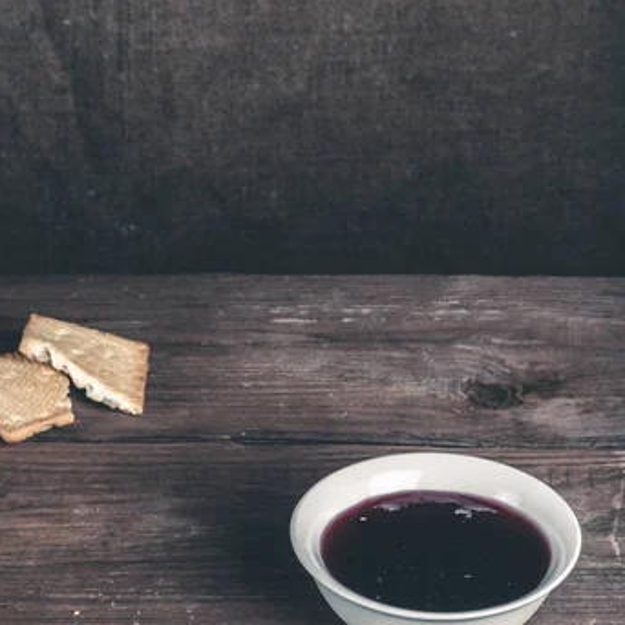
| measured depth of the white bowl located at x=434, y=479 | 77.3 centimetres |
| lens-to-rim of bowl located at x=415, y=613 distance | 68.2 centimetres |
| the cracker located at x=92, y=360 camera depth | 88.6 centimetres |
| the point at x=397, y=364 depth from viewpoint | 92.1 centimetres |
| closer: the point at x=247, y=393 or the point at x=322, y=39 | The point at x=247, y=393 |
